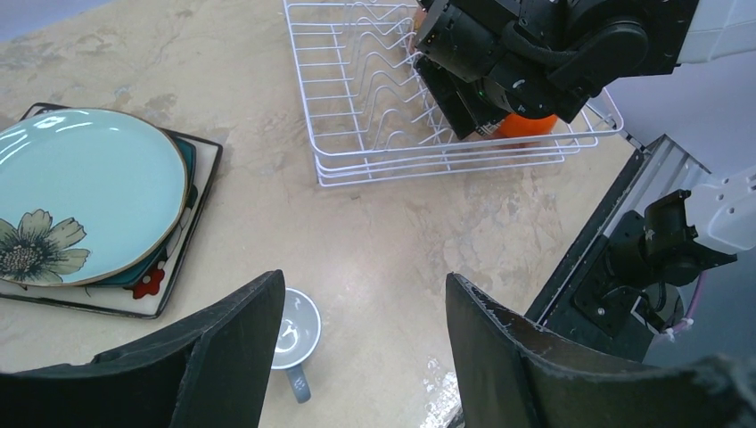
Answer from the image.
Does forward motion of 53 cm put the gripper's fingertips on the far side of the point level with the teal plate at (x=93, y=168)?
Yep.
From the gripper, is the square flower-patterned plate at (x=137, y=300) toward the left or right edge of the image?
left
If the robot picked up the dish rack at (x=382, y=135), would it need to carry it left or right to reach the teal plate at (x=93, y=168)?
left
To drag the square flower-patterned plate at (x=137, y=300) across to the teal plate at (x=93, y=168), does it go up or down in the image?
up
Taking the square flower-patterned plate at (x=137, y=300) as the starting point, is the dish rack at (x=382, y=135) up or down in the frame?
up
